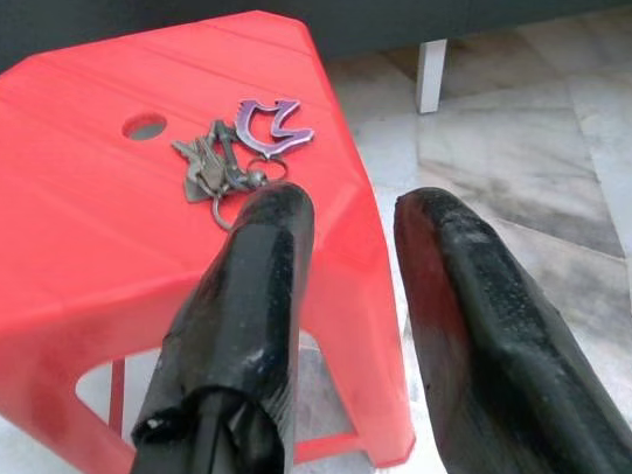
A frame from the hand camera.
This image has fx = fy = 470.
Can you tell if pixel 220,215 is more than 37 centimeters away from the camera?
no
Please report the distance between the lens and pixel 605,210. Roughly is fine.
roughly 80 centimeters
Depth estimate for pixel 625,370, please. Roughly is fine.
roughly 63 centimeters
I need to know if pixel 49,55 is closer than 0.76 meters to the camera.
yes
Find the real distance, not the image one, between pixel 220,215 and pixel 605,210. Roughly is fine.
roughly 78 centimeters
